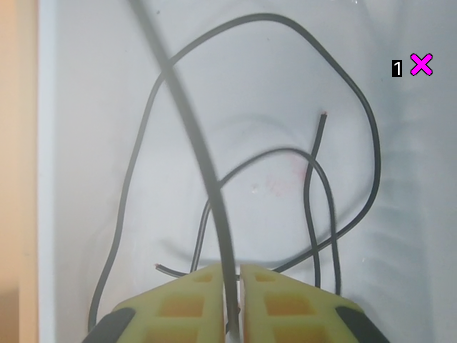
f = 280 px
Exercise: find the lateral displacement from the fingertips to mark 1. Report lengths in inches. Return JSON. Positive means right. {"right_in": 3.5}
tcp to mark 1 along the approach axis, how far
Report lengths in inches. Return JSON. {"result_in": 2.9}
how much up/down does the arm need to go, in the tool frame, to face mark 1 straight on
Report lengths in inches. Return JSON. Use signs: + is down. {"down_in": -2.4}
